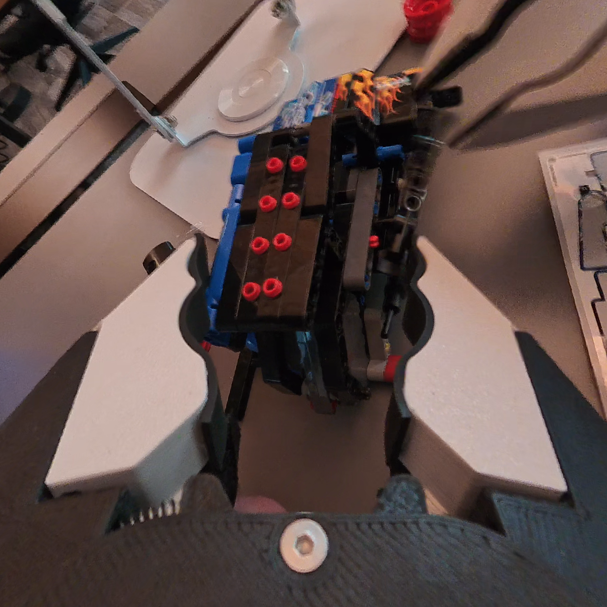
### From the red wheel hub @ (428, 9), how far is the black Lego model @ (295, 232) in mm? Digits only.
223

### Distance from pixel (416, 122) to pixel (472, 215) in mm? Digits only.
64

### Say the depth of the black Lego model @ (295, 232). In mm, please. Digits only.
121

